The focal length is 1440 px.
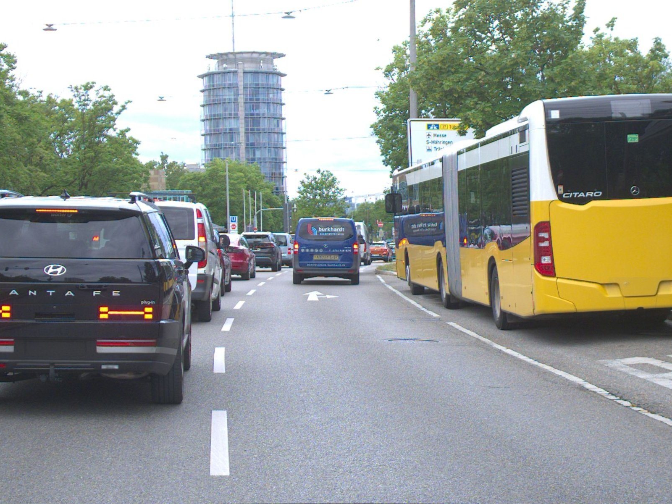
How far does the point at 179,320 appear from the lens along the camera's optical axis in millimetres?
10820

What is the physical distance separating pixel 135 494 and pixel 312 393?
16.5 ft

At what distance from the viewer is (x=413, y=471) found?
354 inches

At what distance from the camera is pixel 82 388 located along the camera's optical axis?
37.9 feet

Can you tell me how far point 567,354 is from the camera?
1700 cm

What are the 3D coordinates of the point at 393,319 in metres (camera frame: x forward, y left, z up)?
(23.49, -0.94, -1.09)

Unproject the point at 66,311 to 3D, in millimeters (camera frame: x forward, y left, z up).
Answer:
(10591, 1983, -433)

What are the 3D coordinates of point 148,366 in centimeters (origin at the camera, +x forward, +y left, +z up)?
(1064, 138, -84)

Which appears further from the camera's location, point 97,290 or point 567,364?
point 567,364

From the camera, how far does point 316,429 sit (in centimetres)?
1080

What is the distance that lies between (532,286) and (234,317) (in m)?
6.32

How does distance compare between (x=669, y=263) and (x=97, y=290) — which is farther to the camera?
(x=669, y=263)

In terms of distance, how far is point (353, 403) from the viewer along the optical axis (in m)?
12.3

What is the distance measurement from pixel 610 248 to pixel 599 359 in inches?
75.3

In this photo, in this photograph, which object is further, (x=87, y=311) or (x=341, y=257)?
(x=341, y=257)

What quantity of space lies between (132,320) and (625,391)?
504 centimetres

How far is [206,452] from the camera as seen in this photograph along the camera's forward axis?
9696 mm

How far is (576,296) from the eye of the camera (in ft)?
58.1

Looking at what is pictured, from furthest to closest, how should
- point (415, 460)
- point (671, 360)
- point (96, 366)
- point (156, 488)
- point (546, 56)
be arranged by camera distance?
point (546, 56)
point (671, 360)
point (96, 366)
point (415, 460)
point (156, 488)

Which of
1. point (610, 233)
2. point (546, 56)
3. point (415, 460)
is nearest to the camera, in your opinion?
point (415, 460)

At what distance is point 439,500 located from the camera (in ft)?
26.9

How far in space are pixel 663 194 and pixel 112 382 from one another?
366 inches

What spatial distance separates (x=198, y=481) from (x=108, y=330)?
229 centimetres
